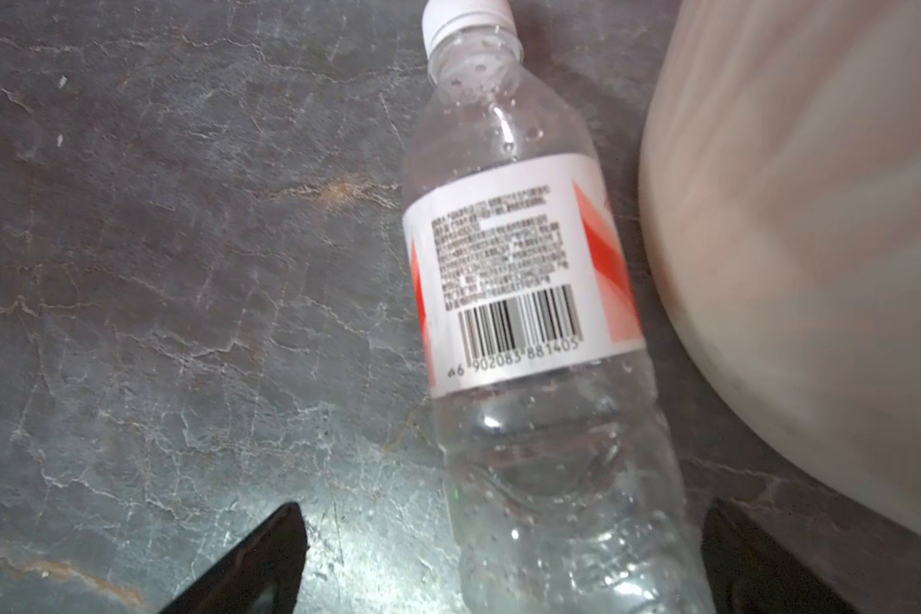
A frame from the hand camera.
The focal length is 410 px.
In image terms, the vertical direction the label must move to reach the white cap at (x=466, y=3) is up.
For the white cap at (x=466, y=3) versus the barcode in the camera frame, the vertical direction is up.
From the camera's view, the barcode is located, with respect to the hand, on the right.
